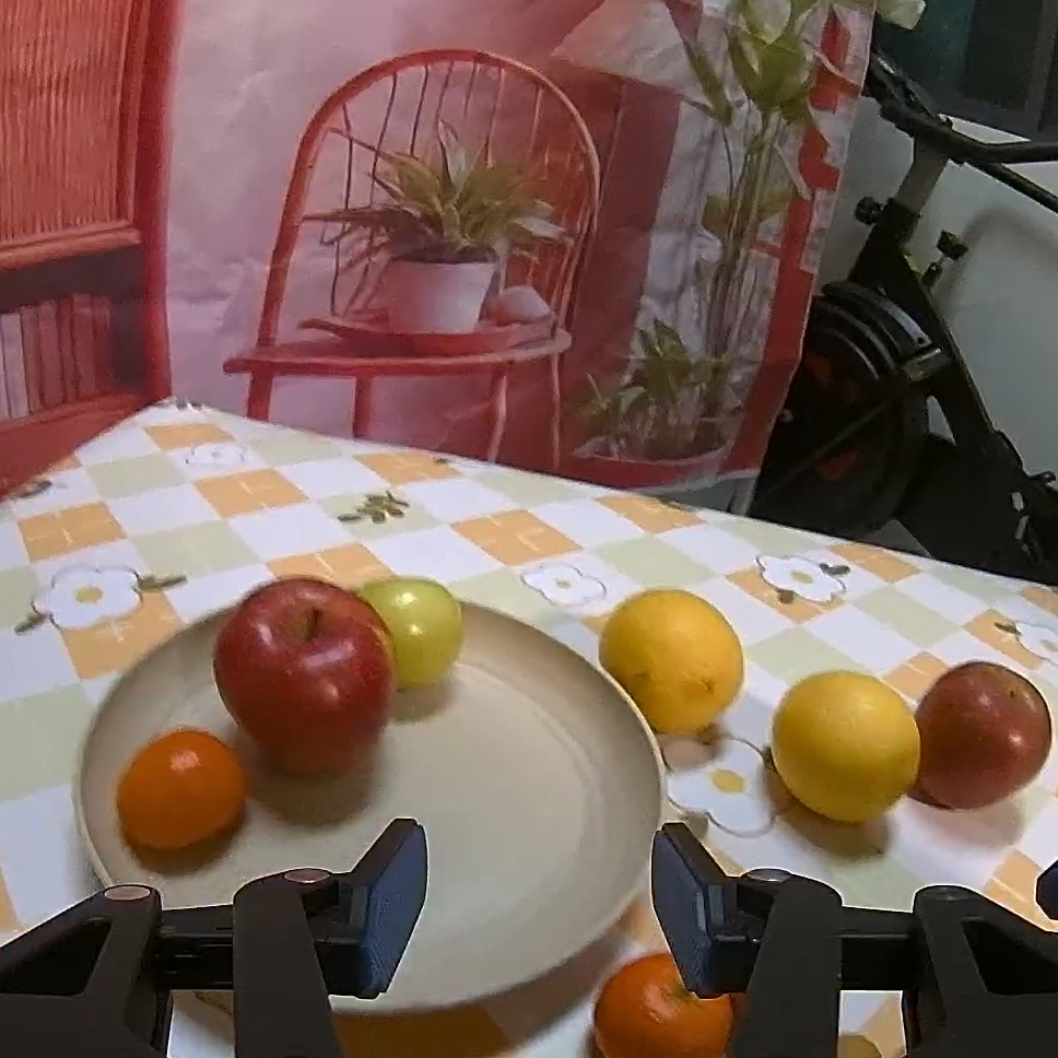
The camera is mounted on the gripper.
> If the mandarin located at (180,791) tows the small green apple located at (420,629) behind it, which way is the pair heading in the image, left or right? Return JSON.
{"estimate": "left"}
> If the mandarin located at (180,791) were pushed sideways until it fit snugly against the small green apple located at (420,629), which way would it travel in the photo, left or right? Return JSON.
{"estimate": "right"}
